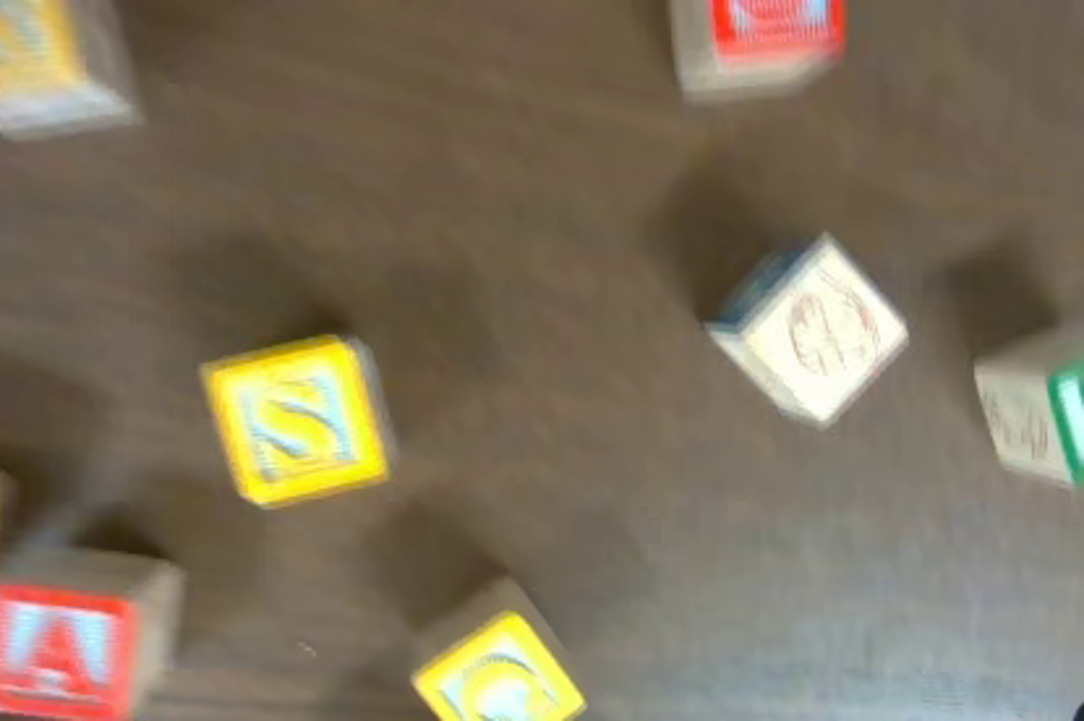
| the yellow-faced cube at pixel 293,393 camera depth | 184 millimeters |
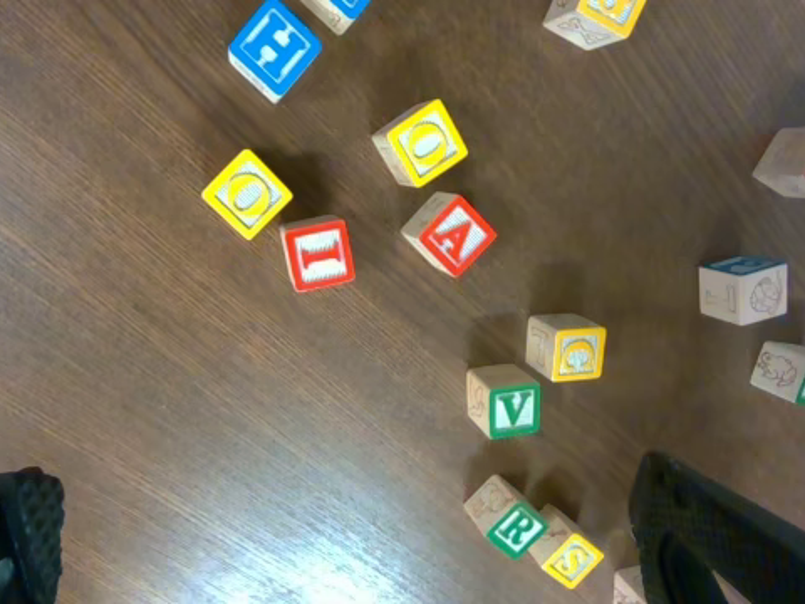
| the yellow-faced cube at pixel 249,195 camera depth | 249 millimeters |
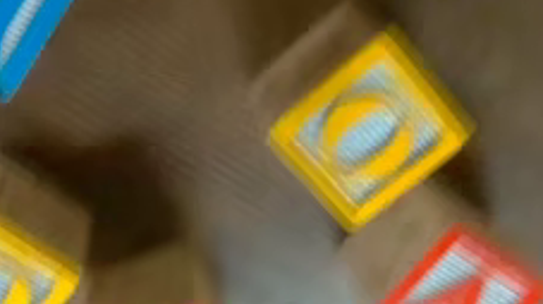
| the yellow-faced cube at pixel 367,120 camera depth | 156 millimeters |
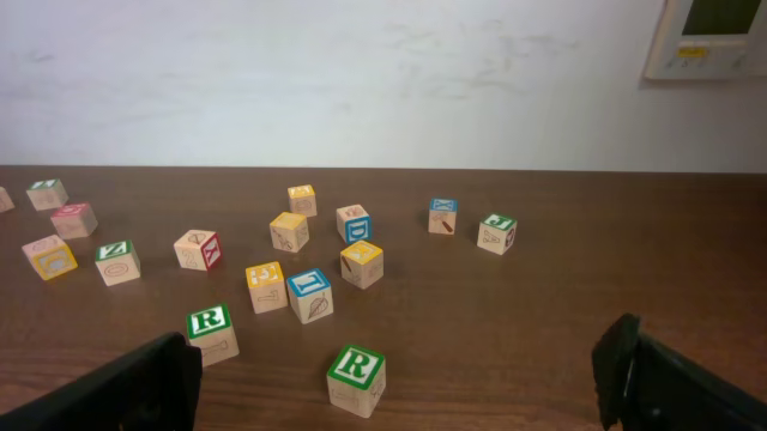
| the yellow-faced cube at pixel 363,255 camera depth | 369 millimeters |
